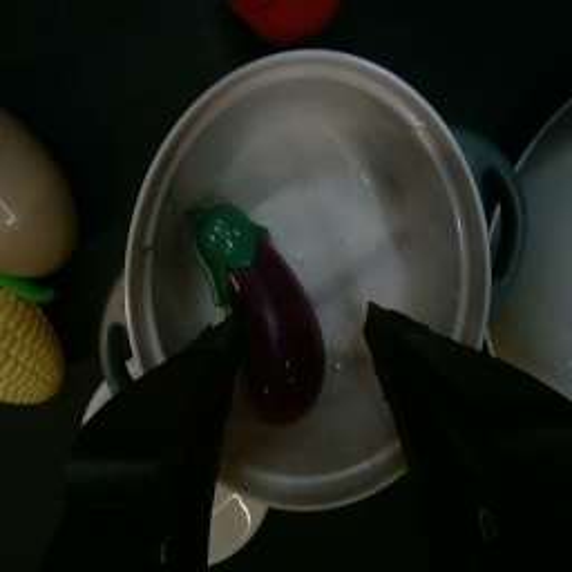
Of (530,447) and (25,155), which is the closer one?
(530,447)

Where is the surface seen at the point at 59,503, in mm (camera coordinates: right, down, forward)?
(-123, 89, 187)

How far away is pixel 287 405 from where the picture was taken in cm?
13.6

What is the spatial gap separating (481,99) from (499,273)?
0.214 ft

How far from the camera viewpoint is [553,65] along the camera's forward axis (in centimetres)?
14.7

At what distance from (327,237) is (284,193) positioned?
0.079 ft

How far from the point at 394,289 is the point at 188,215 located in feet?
0.296

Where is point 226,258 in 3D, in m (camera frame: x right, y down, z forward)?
(-0.023, -0.007, 0.130)

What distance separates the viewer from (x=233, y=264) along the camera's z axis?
0.427 feet

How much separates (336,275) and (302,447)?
58 millimetres

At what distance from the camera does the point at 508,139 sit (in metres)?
0.152

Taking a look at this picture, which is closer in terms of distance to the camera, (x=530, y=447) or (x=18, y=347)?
(x=530, y=447)

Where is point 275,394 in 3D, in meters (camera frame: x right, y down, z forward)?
(-0.005, 0.032, 0.135)

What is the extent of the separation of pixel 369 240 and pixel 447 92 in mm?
57

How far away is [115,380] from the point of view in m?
0.126

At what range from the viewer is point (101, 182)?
0.153 metres

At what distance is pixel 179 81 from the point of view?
145 mm

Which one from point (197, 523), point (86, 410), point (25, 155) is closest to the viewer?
point (197, 523)

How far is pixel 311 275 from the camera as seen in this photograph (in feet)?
0.527

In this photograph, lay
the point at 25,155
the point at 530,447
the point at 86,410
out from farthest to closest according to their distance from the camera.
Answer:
the point at 86,410, the point at 25,155, the point at 530,447

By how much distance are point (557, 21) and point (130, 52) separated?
176mm

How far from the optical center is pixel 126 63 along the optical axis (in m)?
0.143

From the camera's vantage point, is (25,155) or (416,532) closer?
(25,155)
